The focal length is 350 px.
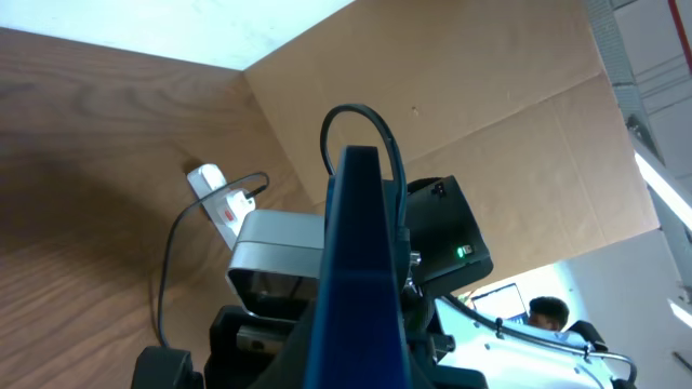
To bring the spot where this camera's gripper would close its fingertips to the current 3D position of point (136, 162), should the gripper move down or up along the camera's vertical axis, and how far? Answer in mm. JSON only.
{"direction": "up", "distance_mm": 77}

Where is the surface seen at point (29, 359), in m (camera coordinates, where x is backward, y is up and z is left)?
(-0.277, -0.131, 0.254)

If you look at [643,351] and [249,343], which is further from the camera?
[643,351]

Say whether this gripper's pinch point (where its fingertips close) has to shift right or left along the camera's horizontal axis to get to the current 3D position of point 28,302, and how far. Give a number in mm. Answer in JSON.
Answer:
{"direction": "left", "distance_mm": 268}

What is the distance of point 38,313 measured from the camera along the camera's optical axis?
0.295 metres

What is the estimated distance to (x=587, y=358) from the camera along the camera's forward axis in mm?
308

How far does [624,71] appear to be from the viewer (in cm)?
275.3

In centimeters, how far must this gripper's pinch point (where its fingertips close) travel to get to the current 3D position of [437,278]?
13.5

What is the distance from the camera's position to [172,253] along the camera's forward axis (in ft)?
1.502

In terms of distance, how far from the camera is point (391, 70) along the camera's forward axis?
0.856 m

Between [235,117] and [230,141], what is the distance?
93 mm

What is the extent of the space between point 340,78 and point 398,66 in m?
0.147

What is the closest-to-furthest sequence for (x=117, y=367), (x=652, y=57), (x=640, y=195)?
(x=117, y=367) < (x=640, y=195) < (x=652, y=57)

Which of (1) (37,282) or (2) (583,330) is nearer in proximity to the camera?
(1) (37,282)

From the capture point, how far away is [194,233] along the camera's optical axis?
511 millimetres

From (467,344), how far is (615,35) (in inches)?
134.00

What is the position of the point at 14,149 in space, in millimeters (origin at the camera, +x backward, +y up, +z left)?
(-333, 43, 320)

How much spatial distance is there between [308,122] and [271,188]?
22.8cm

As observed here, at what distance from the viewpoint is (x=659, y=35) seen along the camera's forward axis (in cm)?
258.7

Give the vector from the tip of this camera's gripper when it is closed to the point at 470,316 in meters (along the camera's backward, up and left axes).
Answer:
(-0.201, -0.069, -0.104)

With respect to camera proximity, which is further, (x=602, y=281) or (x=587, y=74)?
(x=602, y=281)

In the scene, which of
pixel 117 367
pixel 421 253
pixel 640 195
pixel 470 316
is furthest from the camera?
pixel 640 195

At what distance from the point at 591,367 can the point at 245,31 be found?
0.756 meters

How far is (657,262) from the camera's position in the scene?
3.089 meters

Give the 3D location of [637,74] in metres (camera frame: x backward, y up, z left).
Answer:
(-2.683, 0.935, -2.228)

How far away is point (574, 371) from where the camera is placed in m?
0.291

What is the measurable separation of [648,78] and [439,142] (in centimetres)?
284.6
